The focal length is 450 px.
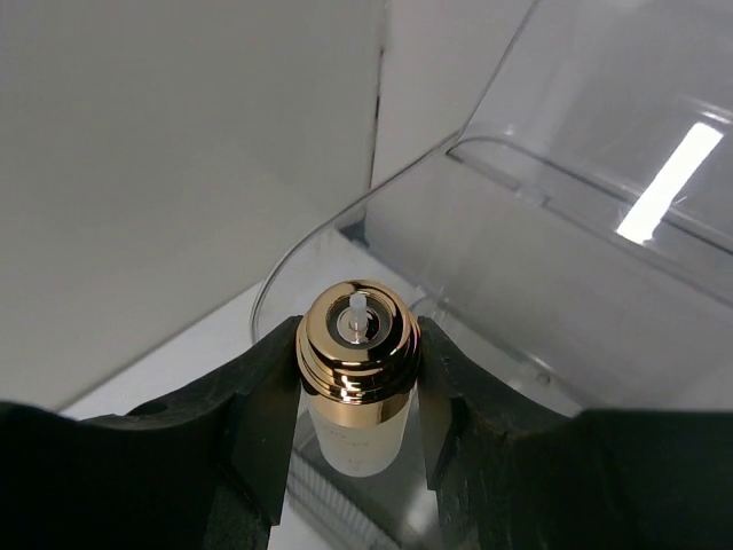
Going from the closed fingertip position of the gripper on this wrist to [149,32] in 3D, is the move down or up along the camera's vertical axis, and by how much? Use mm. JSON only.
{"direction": "up", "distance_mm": 188}

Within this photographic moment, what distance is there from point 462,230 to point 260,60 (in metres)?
0.303

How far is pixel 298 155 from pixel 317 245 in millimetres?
164

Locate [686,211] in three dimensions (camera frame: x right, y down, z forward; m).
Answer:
(0.266, -0.052, 0.382)

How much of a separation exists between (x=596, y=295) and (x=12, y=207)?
1.726ft

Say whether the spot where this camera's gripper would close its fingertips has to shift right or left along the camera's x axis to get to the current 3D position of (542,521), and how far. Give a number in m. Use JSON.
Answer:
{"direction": "right", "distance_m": 0.021}

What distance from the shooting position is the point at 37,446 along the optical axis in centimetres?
3.5

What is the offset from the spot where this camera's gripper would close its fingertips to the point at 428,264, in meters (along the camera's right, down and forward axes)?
(0.080, -0.030, 0.491)

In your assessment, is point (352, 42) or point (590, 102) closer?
point (590, 102)

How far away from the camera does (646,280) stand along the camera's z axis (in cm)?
43.8

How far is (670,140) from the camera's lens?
362mm

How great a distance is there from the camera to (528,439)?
4.2 centimetres

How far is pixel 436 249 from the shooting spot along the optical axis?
0.614 meters

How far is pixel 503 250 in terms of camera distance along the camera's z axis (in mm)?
537

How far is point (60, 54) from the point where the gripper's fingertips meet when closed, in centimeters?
28.1

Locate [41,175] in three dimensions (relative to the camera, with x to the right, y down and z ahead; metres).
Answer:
(-0.235, -0.067, 0.312)

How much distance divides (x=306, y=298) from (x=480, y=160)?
0.892 feet

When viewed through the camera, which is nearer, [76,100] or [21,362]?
[76,100]

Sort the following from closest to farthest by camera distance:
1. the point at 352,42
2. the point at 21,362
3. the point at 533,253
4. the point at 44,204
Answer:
the point at 44,204 → the point at 21,362 → the point at 352,42 → the point at 533,253

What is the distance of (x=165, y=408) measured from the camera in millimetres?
74

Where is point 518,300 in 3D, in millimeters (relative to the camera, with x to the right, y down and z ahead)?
(177, 36, 562)

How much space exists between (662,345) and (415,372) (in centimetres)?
45.0

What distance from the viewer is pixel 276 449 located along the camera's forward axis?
101 millimetres

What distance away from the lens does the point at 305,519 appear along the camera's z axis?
0.406 meters

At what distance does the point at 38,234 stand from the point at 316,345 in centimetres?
32.9

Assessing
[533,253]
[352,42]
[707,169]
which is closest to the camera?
[707,169]

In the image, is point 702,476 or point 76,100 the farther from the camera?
point 76,100
